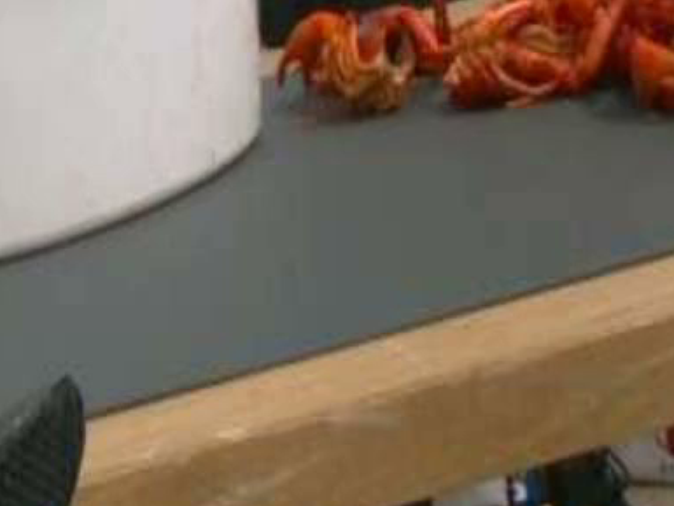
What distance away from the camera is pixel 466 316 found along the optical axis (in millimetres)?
199

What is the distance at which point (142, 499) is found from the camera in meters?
0.178

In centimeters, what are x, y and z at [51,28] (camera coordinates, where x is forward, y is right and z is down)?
(30.0, -9.9, -5.8)

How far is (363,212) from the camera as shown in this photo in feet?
0.910

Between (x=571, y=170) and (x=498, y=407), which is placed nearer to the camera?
(x=498, y=407)

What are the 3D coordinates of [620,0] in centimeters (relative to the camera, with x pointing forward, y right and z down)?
(31.7, 10.6, -7.0)

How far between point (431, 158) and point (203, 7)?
0.103 meters

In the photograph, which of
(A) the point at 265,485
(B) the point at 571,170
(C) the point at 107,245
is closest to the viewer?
(A) the point at 265,485

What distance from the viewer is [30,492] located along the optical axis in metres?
0.102

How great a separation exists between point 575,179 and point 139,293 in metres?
0.135

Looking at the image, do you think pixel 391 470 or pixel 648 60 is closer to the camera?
pixel 391 470

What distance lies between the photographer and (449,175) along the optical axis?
11.35 inches

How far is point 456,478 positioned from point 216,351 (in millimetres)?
67

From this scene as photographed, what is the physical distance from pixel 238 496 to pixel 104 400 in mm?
44

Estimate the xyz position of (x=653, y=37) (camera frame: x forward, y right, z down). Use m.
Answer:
(0.294, 0.110, -0.056)

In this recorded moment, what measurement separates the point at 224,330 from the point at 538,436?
0.280 feet

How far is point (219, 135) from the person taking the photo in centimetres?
35.8

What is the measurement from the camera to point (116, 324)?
0.800ft

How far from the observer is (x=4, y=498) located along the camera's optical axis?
3.75 inches

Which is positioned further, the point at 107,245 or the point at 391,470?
the point at 107,245

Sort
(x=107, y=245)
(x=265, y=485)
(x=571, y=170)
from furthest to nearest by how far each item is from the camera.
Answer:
(x=107, y=245), (x=571, y=170), (x=265, y=485)

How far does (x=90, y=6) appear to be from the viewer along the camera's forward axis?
304 millimetres
